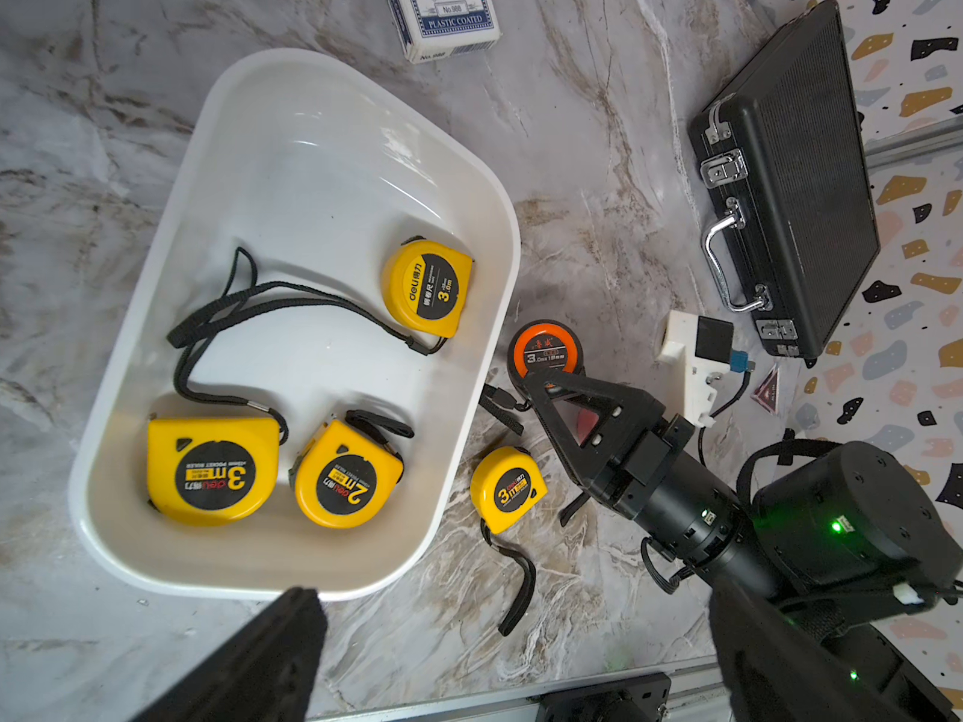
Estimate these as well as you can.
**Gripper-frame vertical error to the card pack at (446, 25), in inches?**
up by 6 inches

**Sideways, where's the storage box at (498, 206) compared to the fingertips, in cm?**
left by 1 centimeter

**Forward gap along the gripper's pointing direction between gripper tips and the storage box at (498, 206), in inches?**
8 inches

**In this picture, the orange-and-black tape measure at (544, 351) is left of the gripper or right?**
right

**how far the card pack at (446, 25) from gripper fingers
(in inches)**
12 inches

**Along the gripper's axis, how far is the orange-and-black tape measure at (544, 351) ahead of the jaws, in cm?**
22 centimeters

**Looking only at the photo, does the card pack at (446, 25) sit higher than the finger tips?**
yes

